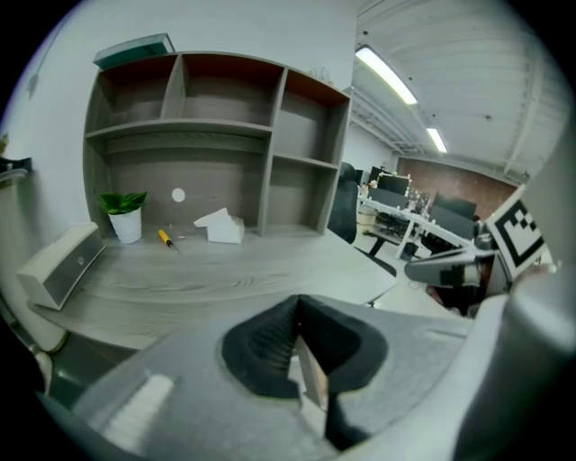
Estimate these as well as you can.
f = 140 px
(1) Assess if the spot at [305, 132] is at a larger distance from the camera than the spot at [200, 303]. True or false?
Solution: True.
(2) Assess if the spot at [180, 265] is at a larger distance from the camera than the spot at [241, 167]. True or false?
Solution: False.
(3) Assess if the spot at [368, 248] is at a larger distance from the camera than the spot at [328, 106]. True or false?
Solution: True.
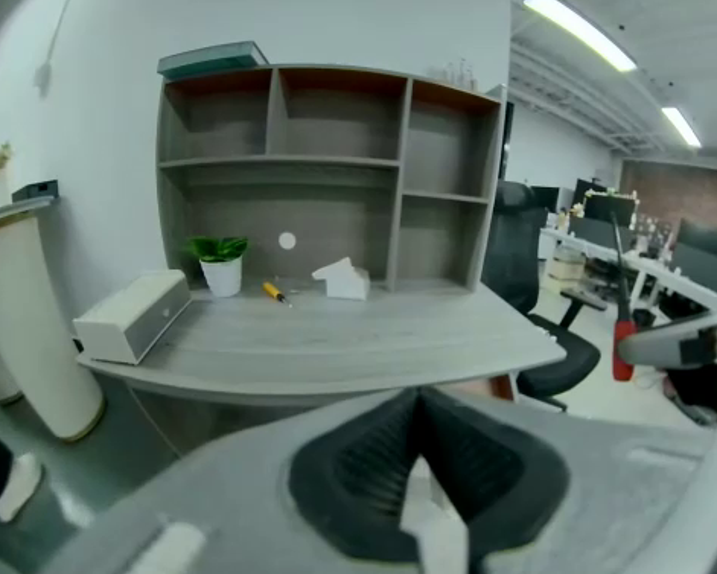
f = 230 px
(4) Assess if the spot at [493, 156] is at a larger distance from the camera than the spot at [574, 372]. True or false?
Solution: False.
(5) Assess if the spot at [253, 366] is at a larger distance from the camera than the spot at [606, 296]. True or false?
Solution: False.
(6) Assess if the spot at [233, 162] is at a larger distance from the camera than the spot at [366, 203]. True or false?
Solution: False.
